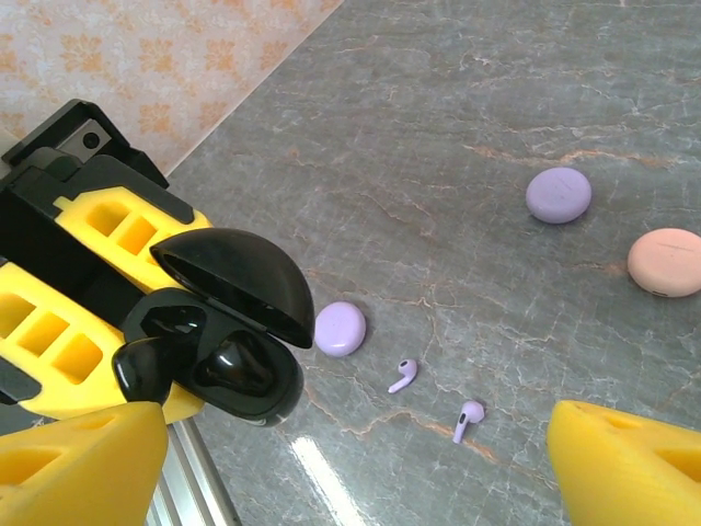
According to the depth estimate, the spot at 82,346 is 11.4 cm from the camera.
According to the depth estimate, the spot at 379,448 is 33.6 cm from the camera.
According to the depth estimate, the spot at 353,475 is 33.5 cm from the camera.
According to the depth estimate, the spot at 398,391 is 35.0 cm from the camera.
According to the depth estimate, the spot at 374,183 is 46.0 cm from the camera.
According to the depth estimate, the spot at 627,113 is 37.3 cm from the camera.
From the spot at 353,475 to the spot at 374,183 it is 28.1 cm.
